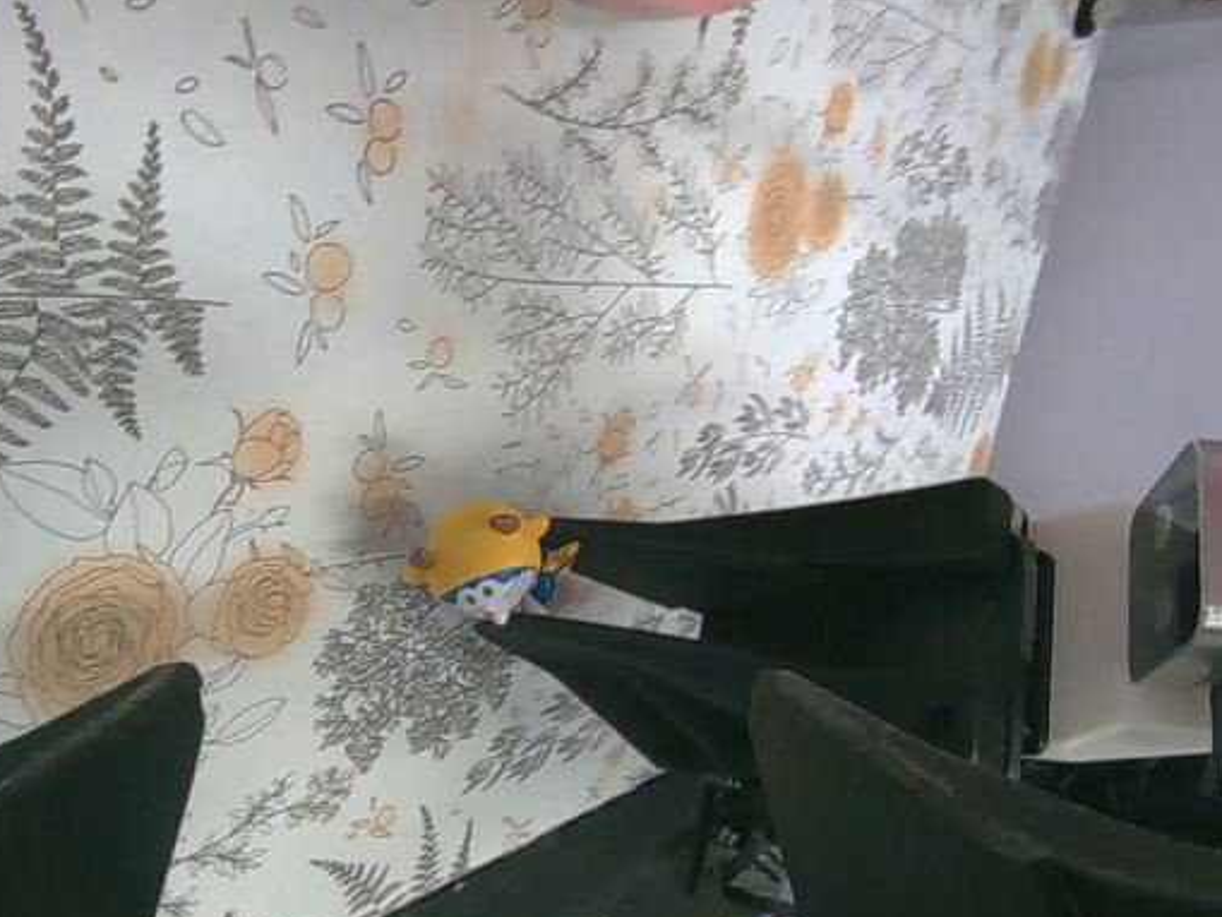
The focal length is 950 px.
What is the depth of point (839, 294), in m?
0.411
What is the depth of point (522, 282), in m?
0.265
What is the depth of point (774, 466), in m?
0.413
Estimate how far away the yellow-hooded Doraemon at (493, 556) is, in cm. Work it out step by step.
True size ~ 2.7 cm
Edges: (463, 611), (518, 513)
Size in the image = sqrt((518 - 463)**2 + (611 - 513)**2) = 112 px
Distance = focal length * true size / size in the image = 950 * 2.7 / 112 = 22.9 cm
